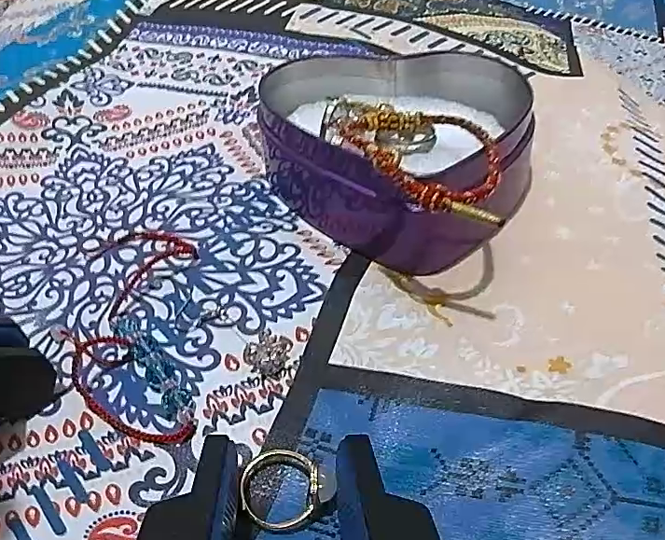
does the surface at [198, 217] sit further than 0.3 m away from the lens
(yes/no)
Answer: No.
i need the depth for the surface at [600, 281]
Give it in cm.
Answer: 16 cm.
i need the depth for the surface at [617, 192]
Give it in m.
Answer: 0.20 m.
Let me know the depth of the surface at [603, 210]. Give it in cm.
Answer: 19 cm.
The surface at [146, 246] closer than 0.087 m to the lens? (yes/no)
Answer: No.
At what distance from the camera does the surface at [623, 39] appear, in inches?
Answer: 21 in.
